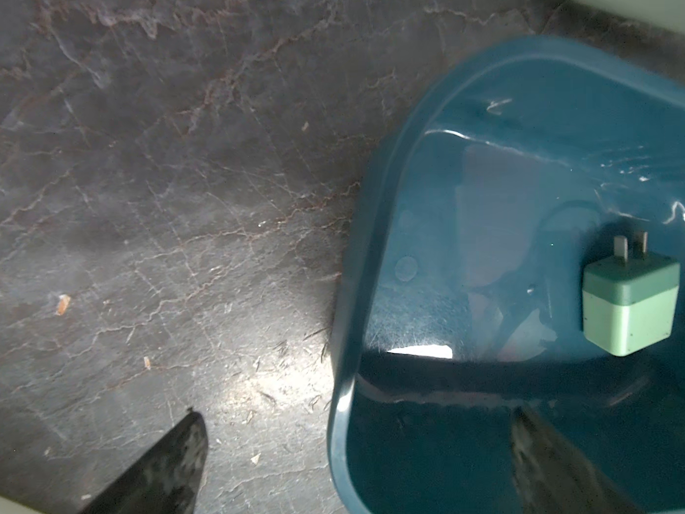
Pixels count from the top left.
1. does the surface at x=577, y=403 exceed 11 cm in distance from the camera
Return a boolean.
true
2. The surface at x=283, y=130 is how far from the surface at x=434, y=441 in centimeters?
15.4 cm
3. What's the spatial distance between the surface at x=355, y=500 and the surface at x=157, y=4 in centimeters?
17.5 cm
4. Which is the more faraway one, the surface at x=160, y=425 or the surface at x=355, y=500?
the surface at x=160, y=425
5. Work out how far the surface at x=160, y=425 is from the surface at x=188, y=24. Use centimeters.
16.1 cm
